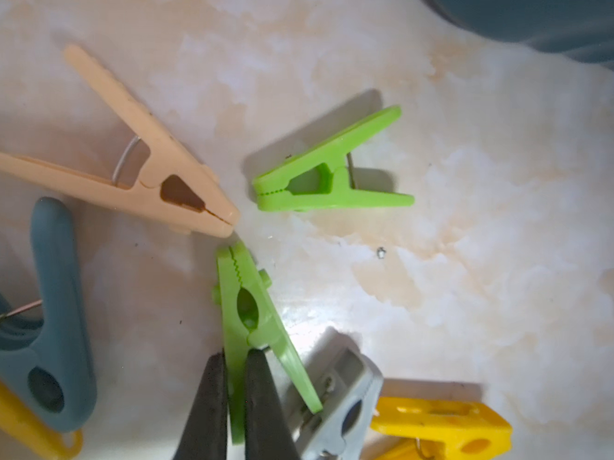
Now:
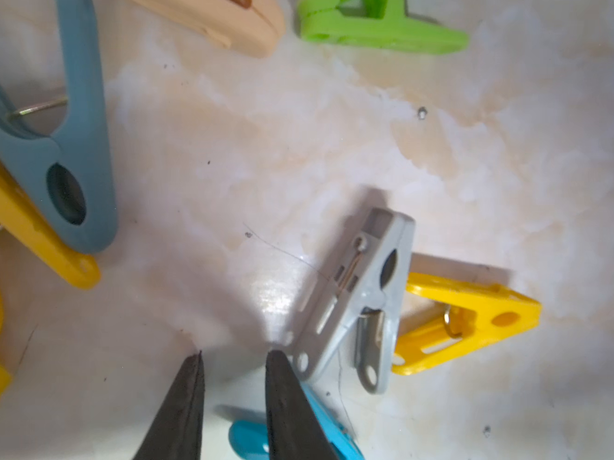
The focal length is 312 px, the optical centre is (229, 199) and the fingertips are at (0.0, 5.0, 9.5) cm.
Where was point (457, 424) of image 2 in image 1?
out of view
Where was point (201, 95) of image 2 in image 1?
[170, 264]
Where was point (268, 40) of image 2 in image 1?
[222, 231]
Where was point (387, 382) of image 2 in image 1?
out of view
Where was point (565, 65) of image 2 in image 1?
[518, 192]
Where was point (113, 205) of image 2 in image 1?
[91, 379]
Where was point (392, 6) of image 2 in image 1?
[338, 181]
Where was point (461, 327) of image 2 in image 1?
[432, 451]
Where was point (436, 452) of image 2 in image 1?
out of view
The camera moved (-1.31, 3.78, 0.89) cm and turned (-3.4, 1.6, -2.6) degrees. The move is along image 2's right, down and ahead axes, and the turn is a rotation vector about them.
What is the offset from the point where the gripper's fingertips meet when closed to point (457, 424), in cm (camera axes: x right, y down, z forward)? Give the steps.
Match in image 1: out of view, so can't triangulate
Depth by eye ≈ 12.1 cm
Right of the camera ≈ 8.9 cm
Down from the camera ≈ 8.2 cm
Offset = (right, down, depth) - fingertips = (8.9, 8.2, 12.1) - (0.0, 5.0, 9.5) = (8.9, 3.2, 2.6) cm
Is that point where the fingertips would close? no
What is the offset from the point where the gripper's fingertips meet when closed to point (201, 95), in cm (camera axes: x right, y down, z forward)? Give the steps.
Match in image 1: (170, 264)
Lens distortion: small
Corrected for the turn = (170, 264) rotated by (3.4, -1.6, 2.6) degrees = (159, 242)
Shift in y = 242 - 95 = 147 px
Pixels from centre = 242 - 199 = 43 px
Depth = (focal length × move down - pixels from centre × move ahead) / shift = (312 × 3.78 - 43 × 0.89) / 147 = (1179.36 - 38.27) / 147 = 1141.09 / 147 = 7.8 cm
Right of the camera ≈ -0.7 cm
Down from the camera ≈ -2.4 cm
Offset = (right, down, depth) - fingertips = (-0.7, -2.4, 7.8) - (0.0, 5.0, 9.5) = (-0.7, -7.4, -1.7) cm
Is that point where the fingertips would close? no
